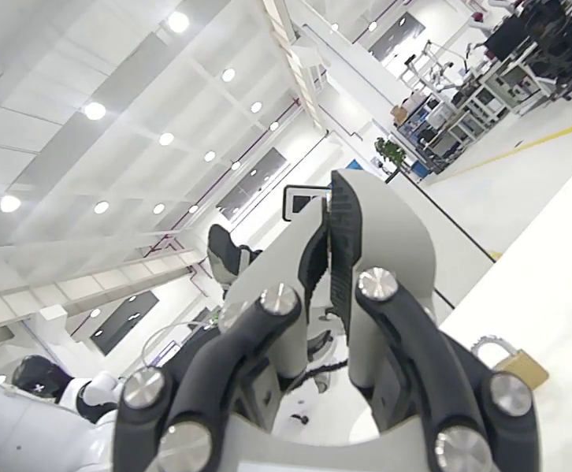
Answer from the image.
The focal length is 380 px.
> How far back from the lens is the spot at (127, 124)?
Roughly 164.6 inches from the viewpoint.
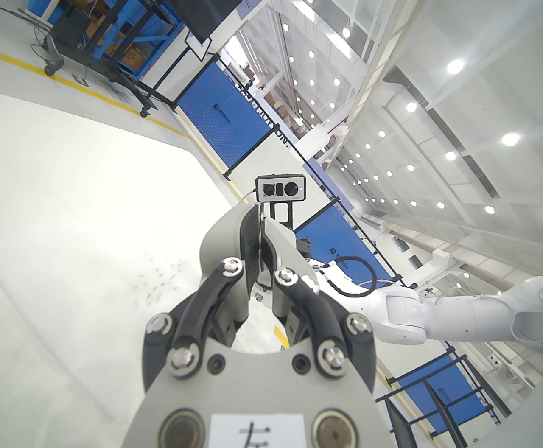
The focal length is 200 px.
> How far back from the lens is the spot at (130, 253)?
Roughly 11.2 inches from the viewpoint.
